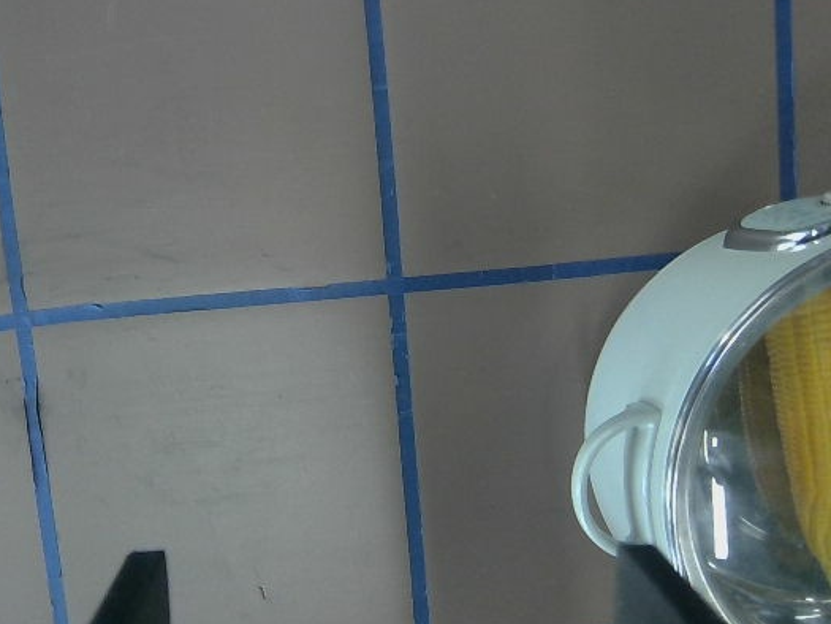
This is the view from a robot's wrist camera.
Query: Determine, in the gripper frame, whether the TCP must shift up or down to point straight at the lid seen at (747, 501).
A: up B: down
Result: B
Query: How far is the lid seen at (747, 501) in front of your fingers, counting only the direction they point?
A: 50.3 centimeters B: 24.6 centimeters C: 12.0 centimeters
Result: B
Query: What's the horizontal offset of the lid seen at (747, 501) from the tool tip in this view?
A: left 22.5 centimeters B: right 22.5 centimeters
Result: B
